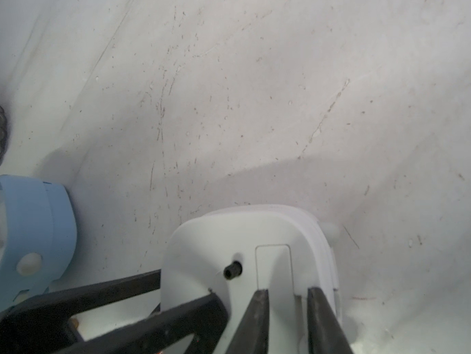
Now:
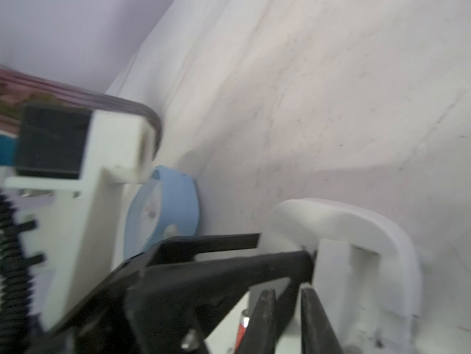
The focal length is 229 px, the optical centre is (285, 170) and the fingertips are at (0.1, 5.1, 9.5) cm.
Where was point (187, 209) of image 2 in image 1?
[56, 228]
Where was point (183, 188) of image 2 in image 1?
[46, 203]
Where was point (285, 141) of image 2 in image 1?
[181, 134]
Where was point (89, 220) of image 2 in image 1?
out of view
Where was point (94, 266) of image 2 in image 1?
out of view
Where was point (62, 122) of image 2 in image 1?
out of view
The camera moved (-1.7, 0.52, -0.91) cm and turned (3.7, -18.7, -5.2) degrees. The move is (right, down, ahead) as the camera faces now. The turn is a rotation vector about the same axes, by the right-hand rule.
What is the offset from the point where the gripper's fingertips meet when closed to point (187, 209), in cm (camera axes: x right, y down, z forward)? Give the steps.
Match in image 1: (56, 228)
Lens distortion: small
Without the rotation = (56, 228) rotated by (-3.7, 18.7, 5.2) degrees = (166, 216)
Disparity in x = 166 − 187 = -21 px
Pixels from centre = 166 − 285 = -119 px
Depth = (focal length × move right − pixels from centre × move ahead) ÷ disparity = (229 × (-1.7) − (-119) × (-0.91)) ÷ (-21) = (-389.3 − 108.29) ÷ (-21) = -497.59 ÷ (-21) = 23.7 cm
Right of the camera ≈ -10.1 cm
Down from the camera ≈ 3.7 cm
Offset = (right, down, depth) − fingertips = (-10.1, 3.7, 23.7) − (0.1, 5.1, 9.5) = (-10.2, -1.4, 14.2) cm
Would closing now pinch that exact spot? no
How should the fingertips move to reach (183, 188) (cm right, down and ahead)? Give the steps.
Match in image 1: (46, 203)
Lens distortion: small
Without the rotation = (46, 203) rotated by (-3.7, 18.7, 5.2) degrees = (163, 195)
Disparity in x = 163 − 183 = -20 px
Pixels from centre = 163 − 285 = -122 px
Depth = (focal length × move right − pixels from centre × move ahead) ÷ disparity = (229 × (-1.7) − (-122) × (-0.91)) ÷ (-20) = (-389.3 − 111.02) ÷ (-20) = -500.32 ÷ (-20) = 25.0 cm
Right of the camera ≈ -11.2 cm
Down from the camera ≈ 1.8 cm
Offset = (right, down, depth) − fingertips = (-11.2, 1.8, 25.0) − (0.1, 5.1, 9.5) = (-11.3, -3.3, 15.5) cm
Would closing now pinch that exact spot? no
